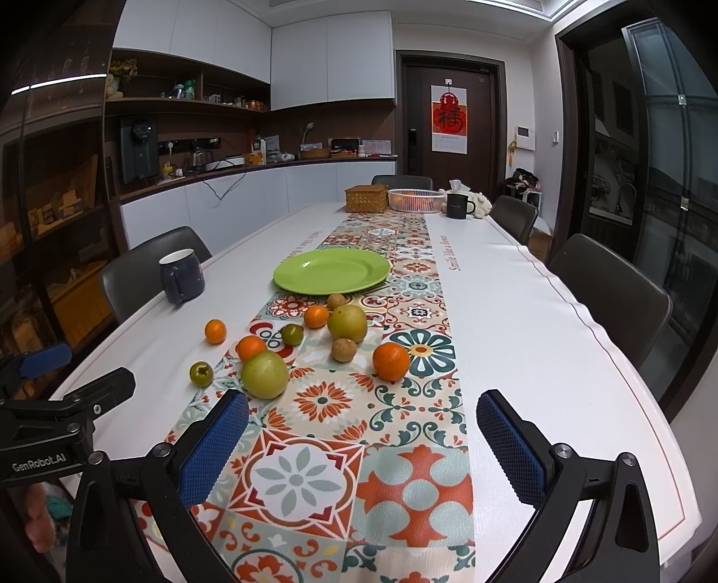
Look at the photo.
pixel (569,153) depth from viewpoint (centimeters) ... 128.8
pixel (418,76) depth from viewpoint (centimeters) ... 181.7
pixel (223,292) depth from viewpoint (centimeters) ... 48.7
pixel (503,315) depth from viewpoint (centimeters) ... 39.5
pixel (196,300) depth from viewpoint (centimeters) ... 46.3
